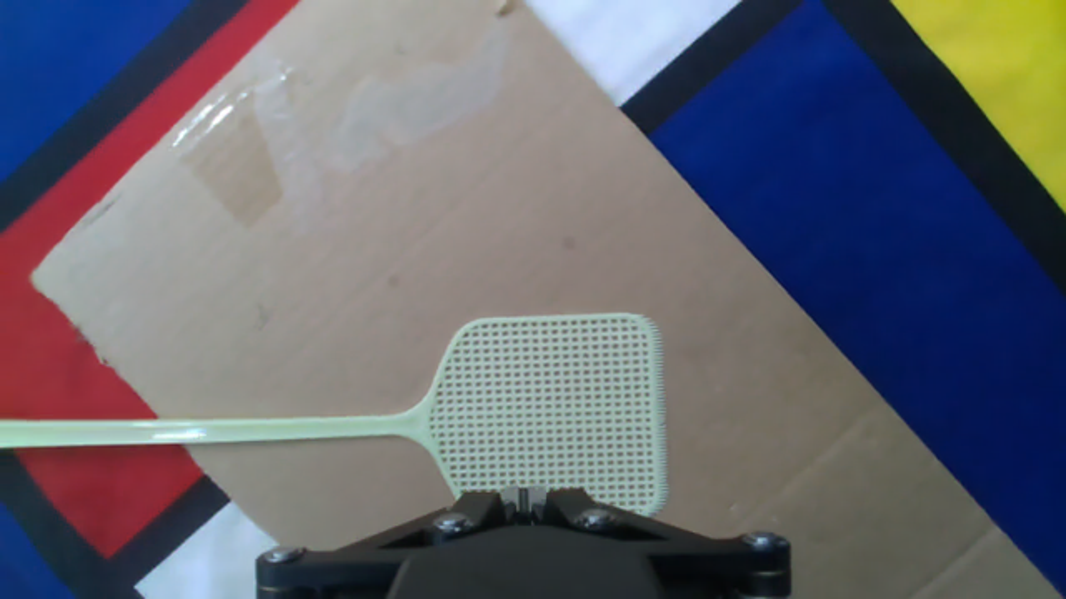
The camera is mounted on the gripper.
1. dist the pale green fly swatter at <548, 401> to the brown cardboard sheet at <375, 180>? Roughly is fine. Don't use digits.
Fifteen centimetres
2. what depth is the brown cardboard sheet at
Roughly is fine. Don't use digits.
Thirty-nine centimetres
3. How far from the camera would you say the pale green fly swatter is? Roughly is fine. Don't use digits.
Thirty-nine centimetres
